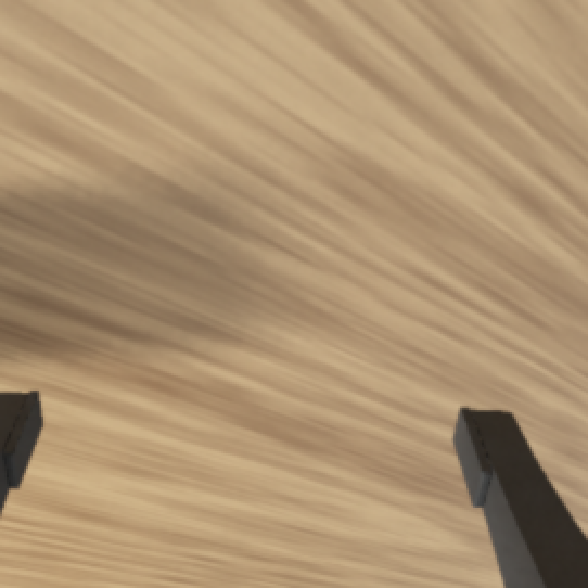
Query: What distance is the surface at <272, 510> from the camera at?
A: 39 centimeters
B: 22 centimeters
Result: A
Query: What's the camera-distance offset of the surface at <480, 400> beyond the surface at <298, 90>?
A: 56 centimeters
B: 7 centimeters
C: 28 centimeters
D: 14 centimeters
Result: D
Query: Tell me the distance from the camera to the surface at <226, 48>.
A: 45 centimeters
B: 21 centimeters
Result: B
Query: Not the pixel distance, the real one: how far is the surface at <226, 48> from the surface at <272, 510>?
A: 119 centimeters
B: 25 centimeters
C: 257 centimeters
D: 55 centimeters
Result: B
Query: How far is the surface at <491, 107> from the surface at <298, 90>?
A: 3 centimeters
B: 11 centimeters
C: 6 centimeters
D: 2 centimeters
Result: C
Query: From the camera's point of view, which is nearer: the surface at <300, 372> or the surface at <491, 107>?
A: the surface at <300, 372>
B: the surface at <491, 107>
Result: B
